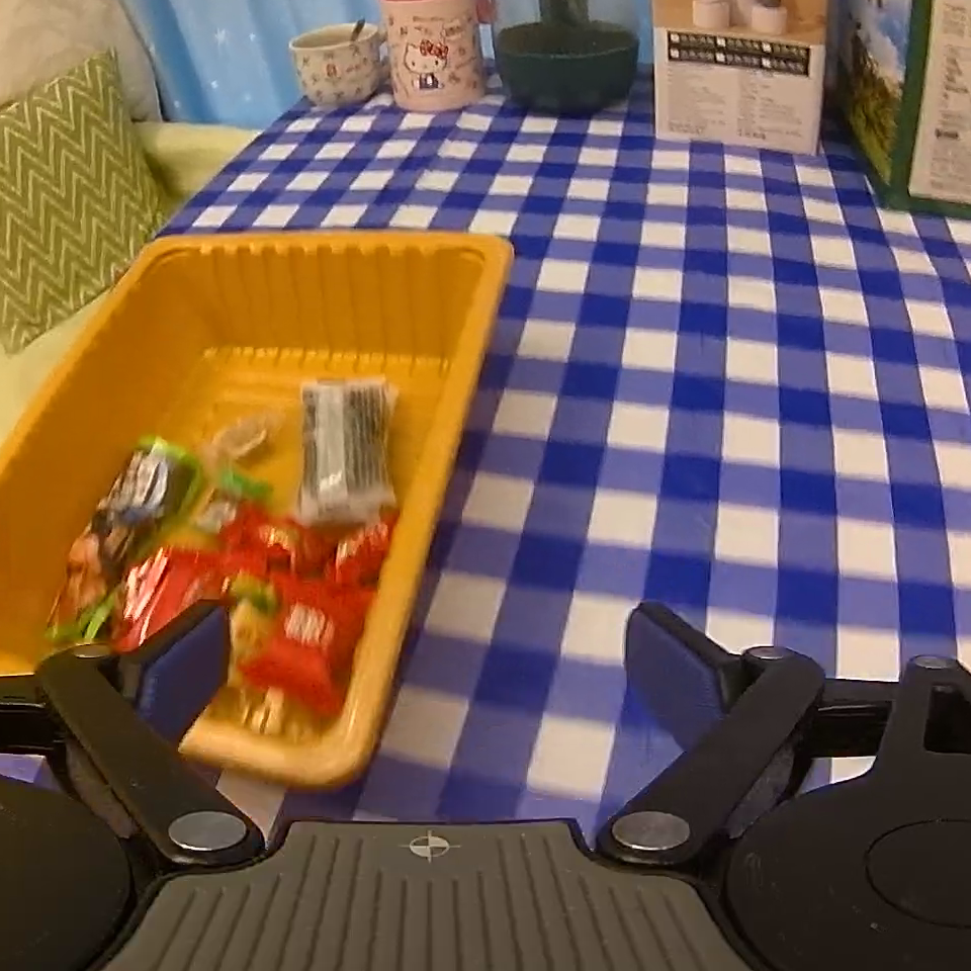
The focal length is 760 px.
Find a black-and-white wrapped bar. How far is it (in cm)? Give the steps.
Pixel: (345, 446)
Endpoints: (302, 453), (389, 452)
Size in pixels = √((389 - 302)² + (453 - 452)²) = 87 px
Physical size ≈ 4.0 cm
Depth = focal length × physical size / size in pixels = 760 × 4.0 / 87 = 34.9 cm
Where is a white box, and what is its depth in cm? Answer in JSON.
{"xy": [739, 26], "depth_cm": 47.0}
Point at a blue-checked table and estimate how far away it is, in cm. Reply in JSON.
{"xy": [785, 390], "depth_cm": 35.8}
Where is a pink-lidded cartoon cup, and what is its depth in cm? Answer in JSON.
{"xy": [431, 36], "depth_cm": 60.4}
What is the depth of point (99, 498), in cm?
36.5
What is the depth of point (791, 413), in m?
0.35
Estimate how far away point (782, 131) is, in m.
0.52
